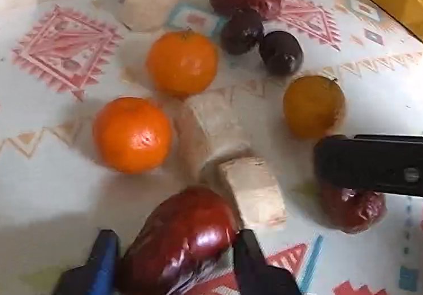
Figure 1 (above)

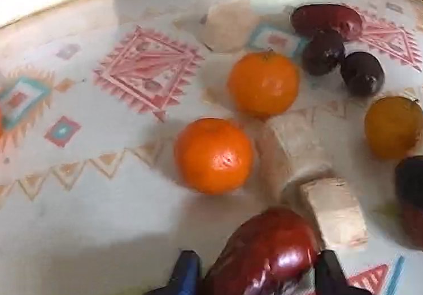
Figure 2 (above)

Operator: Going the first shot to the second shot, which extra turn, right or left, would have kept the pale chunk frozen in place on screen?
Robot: Right.
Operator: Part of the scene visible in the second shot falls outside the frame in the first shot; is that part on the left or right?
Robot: Left.
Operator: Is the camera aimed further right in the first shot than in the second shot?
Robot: Yes.
